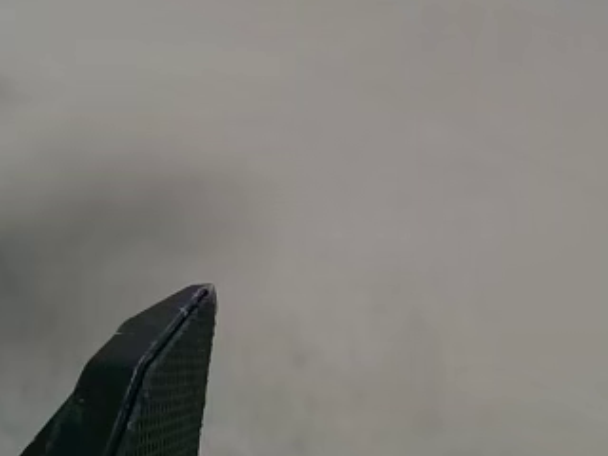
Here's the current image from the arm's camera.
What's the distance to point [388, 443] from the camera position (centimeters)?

around 20.4 cm

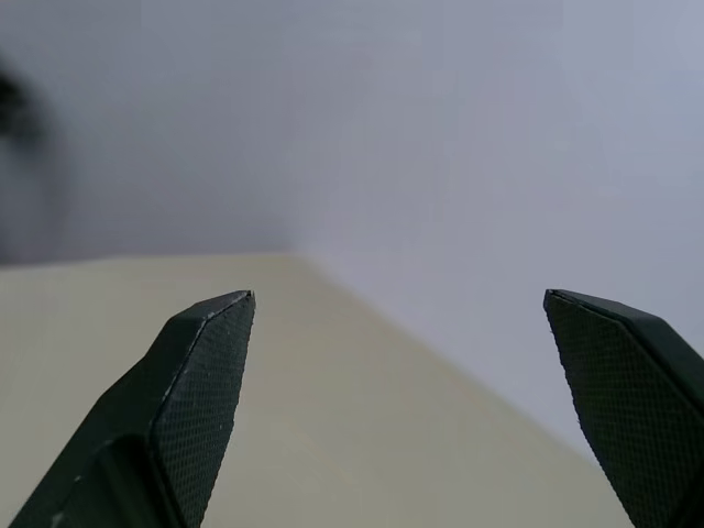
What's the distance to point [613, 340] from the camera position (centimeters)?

around 7.6 cm

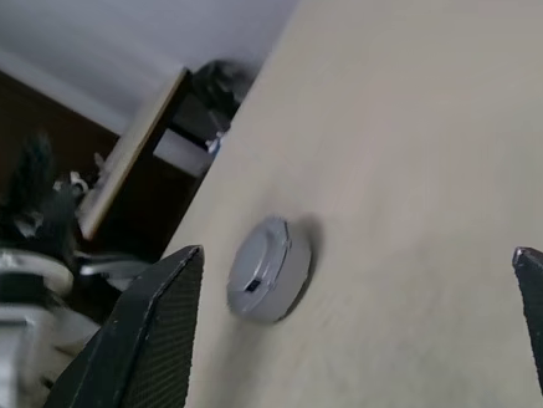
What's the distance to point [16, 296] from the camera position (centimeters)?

around 33.3 cm

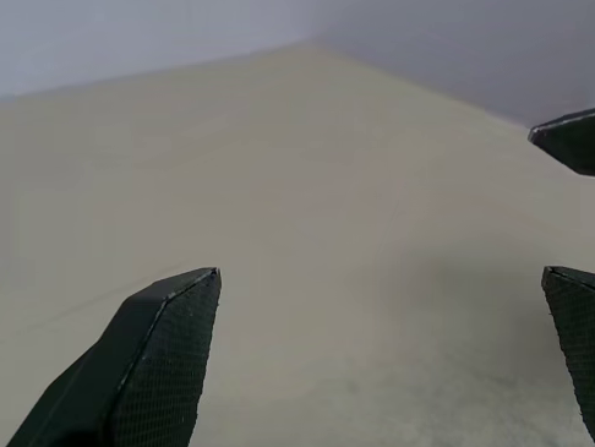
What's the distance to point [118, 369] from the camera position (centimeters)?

around 6.4 cm

